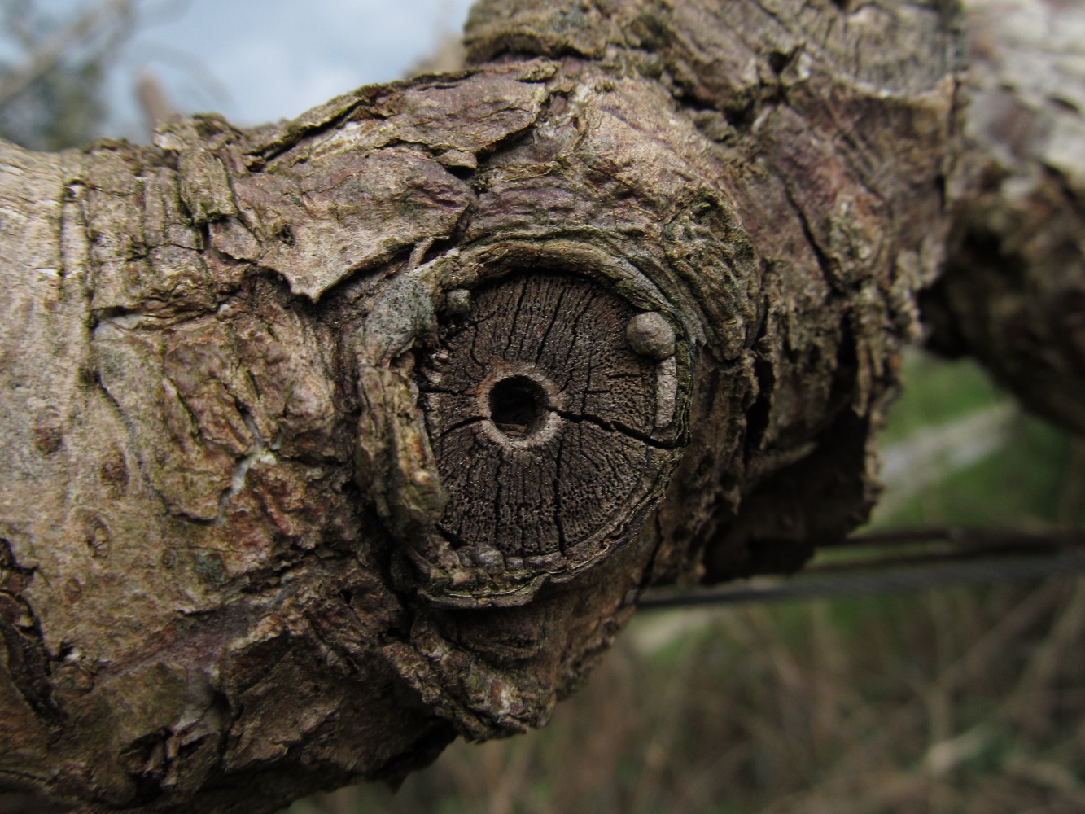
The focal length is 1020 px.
Q: distance camera the knot in wood at pixel (541, 435)
(A) 15 centimetres (B) 7 centimetres (C) 3 centimetres
A: B
Q: What is the depth value of the dark hole in wood at pixel (518, 406)?
(A) 14 centimetres (B) 7 centimetres
A: B
